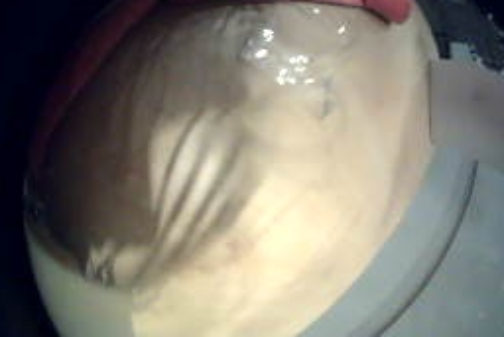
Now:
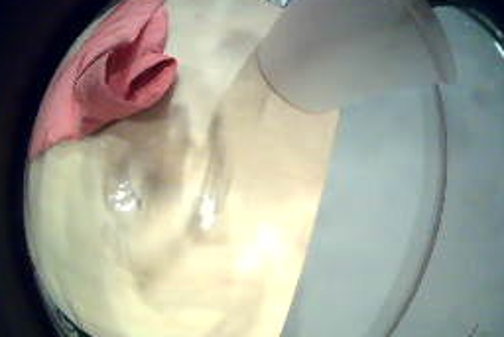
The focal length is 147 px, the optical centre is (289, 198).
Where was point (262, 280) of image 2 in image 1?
[341, 278]
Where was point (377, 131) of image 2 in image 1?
hidden
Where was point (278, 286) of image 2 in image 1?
[342, 286]
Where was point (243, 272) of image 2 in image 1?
[339, 267]
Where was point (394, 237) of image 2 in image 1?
[396, 266]
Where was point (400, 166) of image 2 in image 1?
[423, 208]
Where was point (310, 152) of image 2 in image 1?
[419, 171]
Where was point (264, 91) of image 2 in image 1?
[425, 102]
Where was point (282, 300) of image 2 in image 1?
[332, 301]
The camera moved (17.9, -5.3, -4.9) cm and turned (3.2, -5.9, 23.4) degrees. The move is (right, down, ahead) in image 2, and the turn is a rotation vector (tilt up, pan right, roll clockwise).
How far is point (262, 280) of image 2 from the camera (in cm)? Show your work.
Match in image 1: (341, 278)
Lens distortion: too large to triangulate
Estimated depth ≈ 22.1 cm
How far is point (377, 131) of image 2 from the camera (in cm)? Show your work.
Match in image 1: hidden, so can't triangulate
Estimated depth ≈ 61.1 cm
